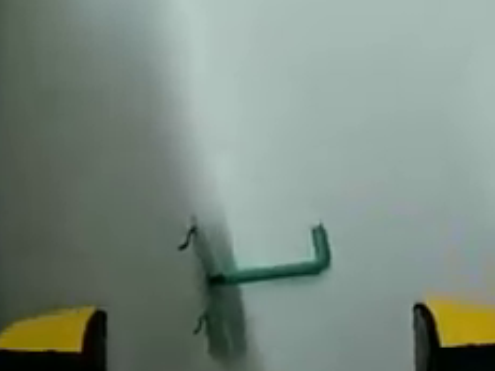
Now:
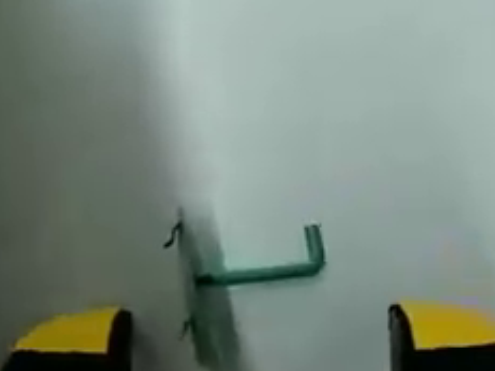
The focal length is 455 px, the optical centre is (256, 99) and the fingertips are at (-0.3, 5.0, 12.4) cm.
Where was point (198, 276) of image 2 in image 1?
[211, 275]
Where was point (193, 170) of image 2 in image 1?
[205, 177]
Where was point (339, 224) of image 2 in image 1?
[346, 225]
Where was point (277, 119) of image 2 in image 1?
[284, 127]
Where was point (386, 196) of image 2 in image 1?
[391, 197]
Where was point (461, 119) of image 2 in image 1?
[466, 122]
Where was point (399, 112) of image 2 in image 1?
[403, 117]
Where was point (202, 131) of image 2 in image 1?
[213, 139]
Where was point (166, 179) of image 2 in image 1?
[179, 186]
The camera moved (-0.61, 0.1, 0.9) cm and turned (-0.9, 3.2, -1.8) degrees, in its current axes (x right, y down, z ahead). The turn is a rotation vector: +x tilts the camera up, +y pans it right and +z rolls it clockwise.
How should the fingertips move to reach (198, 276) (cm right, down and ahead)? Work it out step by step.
Match in image 1: (211, 275)
Lens distortion: large, but it has little effect on this depth
With the camera's turn undone = (211, 275) rotated by (0.9, -3.2, 1.8) degrees = (180, 266)
Disparity in x = 180 - 198 = -18 px
Pixels from centre = 180 - 256 = -76 px
Depth = (focal length * move right - pixels from centre * move ahead) / disparity = (455 * (-0.61) - (-76) * 0.9) / (-18) = (-277.55 - (-68.4)) / (-18) = -209.15 / (-18) = 11.6 cm
Right of the camera ~ -1.6 cm
Down from the camera ~ 4.8 cm
From the fingertips = (right, down, depth) - fingertips = (-1.6, 4.8, 11.6) - (-0.3, 5.0, 12.4) = (-1.3, -0.2, -0.8) cm
Between the fingers? yes
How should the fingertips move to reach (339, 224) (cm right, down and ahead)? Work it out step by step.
Match in image 1: (346, 225)
Lens distortion: small
With the camera's turn undone = (346, 225) rotated by (0.9, -3.2, 1.8) degrees = (316, 219)
Disparity in x = 316 - 339 = -23 px
Pixels from centre = 316 - 256 = 60 px
Depth = (focal length * move right - pixels from centre * move ahead) / disparity = (455 * (-0.61) - 60 * 0.9) / (-23) = (-277.55 - 54) / (-23) = -331.55 / (-23) = 14.4 cm
Right of the camera ~ 2.7 cm
Down from the camera ~ 4.1 cm
From the fingertips = (right, down, depth) - fingertips = (2.7, 4.1, 14.4) - (-0.3, 5.0, 12.4) = (3.0, -0.9, 2.0) cm
Between the fingers? no
